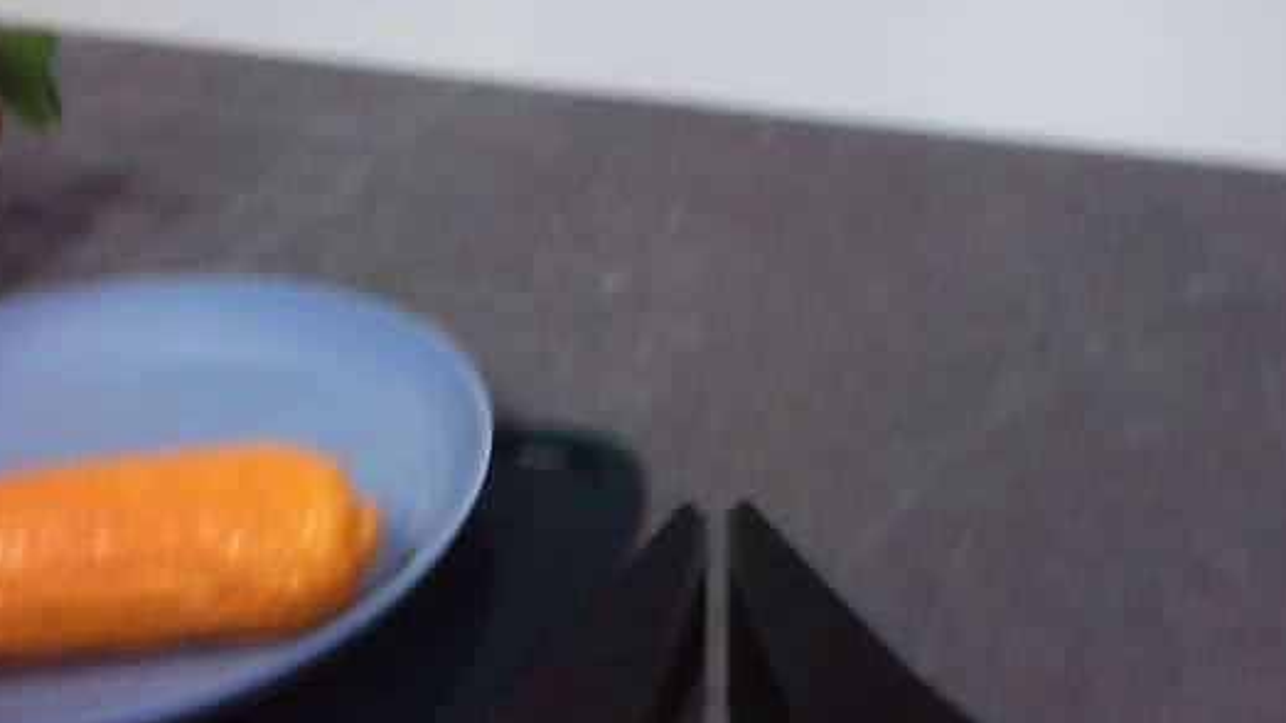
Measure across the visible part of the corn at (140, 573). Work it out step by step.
True size ≈ 4.6 cm
Edge pixels: (128, 456), (148, 647)
Size in pixels = √((148 − 128)² + (647 − 456)²) = 192 px
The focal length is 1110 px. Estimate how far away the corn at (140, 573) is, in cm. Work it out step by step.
Depth = focal length × true size ÷ size in pixels = 1110 × 4.6 ÷ 192 = 26.6 cm
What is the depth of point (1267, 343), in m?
0.502
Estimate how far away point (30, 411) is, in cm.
35.5
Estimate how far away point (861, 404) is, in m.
0.425
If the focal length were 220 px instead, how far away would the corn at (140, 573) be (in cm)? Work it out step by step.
Depth = focal length × true size ÷ size in pixels = 220 × 4.6 ÷ 192 = 5.3 cm
